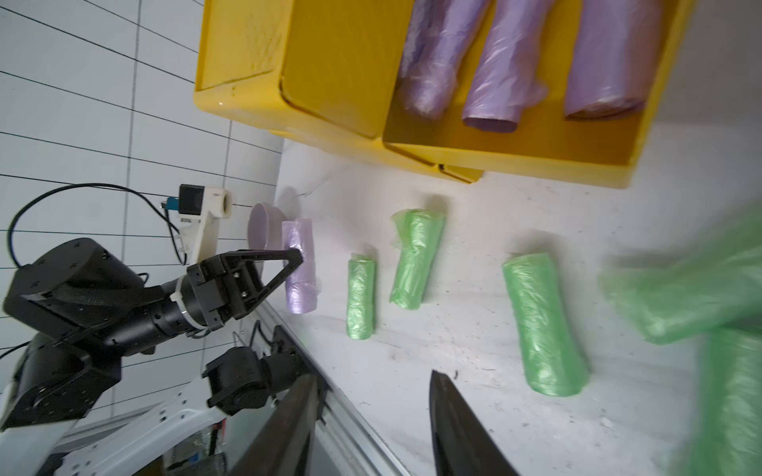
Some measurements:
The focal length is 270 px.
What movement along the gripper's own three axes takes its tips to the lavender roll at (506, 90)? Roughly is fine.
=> right by 8 centimeters, up by 9 centimeters and forward by 12 centimeters
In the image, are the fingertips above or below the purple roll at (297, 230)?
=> below
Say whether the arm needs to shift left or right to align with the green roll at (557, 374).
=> right
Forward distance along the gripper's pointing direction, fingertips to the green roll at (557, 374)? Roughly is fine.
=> approximately 8 centimeters
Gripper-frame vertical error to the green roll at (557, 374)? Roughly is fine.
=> down by 9 centimeters
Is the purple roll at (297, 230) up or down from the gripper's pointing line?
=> down
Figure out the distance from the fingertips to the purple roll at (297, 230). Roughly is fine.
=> approximately 25 centimeters
